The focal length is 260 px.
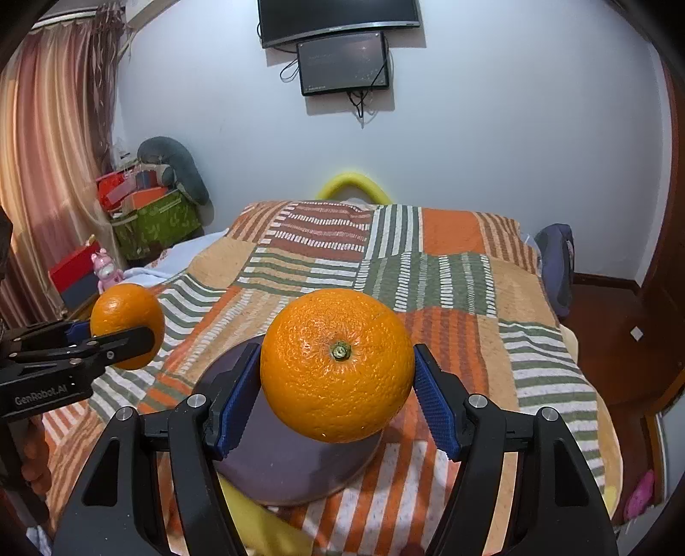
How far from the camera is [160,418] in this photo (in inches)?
2.38

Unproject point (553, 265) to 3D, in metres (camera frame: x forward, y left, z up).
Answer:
(0.911, -1.007, 0.082)

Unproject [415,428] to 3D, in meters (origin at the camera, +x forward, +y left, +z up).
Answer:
(0.205, -0.073, -0.130)

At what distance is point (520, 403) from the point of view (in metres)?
0.200

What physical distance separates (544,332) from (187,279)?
1.855 feet

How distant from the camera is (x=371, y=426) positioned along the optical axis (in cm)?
8.7

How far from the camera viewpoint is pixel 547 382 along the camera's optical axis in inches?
8.19

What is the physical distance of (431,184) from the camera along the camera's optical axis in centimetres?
113.2

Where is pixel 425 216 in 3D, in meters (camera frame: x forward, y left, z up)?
(0.493, -0.180, 0.133)

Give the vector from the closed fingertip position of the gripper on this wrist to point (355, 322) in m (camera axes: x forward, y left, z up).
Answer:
(-0.031, -0.007, 0.022)

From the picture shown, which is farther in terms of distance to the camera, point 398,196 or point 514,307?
point 398,196

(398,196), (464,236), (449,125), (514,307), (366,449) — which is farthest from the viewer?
(398,196)

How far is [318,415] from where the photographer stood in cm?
8.5

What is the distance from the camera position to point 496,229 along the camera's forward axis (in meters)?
0.425

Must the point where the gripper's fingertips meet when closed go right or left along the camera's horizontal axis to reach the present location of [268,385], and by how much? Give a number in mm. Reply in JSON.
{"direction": "left", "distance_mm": 27}

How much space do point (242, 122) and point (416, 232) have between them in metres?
1.209

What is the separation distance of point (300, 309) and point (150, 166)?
1.718m

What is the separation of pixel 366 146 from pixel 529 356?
1133 mm

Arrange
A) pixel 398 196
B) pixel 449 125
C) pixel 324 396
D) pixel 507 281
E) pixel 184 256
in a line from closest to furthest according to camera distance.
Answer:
pixel 324 396, pixel 507 281, pixel 184 256, pixel 449 125, pixel 398 196

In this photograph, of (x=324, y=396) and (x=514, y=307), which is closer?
(x=324, y=396)

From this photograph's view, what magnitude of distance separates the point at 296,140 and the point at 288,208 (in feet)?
2.642

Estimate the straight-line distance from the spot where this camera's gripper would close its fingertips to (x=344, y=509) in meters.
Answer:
0.140

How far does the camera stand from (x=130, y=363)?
13.1 centimetres

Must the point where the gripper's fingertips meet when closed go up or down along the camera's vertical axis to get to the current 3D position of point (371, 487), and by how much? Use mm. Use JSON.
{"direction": "down", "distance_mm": 125}

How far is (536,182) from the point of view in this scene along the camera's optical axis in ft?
3.102

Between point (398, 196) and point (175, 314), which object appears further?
point (398, 196)

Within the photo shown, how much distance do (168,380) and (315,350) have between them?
0.901 feet
